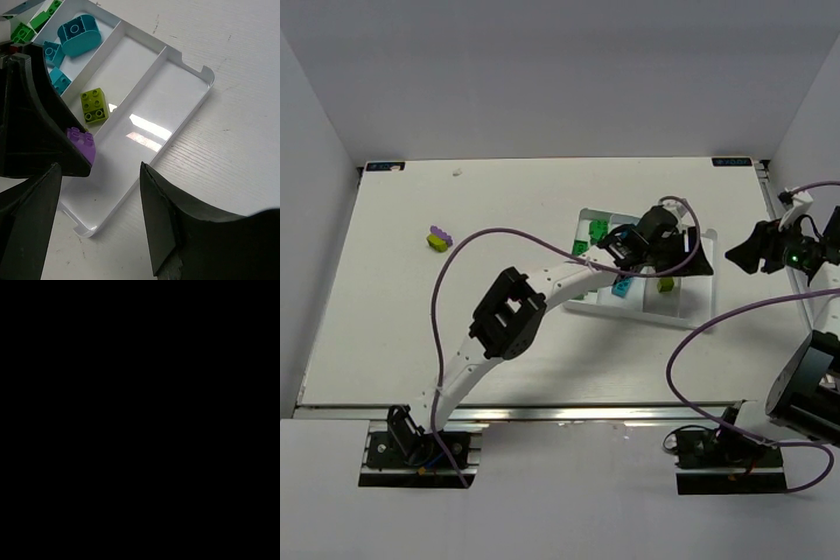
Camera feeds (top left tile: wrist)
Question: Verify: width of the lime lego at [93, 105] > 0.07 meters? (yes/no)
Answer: No

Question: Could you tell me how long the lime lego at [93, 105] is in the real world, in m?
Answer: 0.051

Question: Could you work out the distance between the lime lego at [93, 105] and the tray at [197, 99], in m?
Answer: 0.142

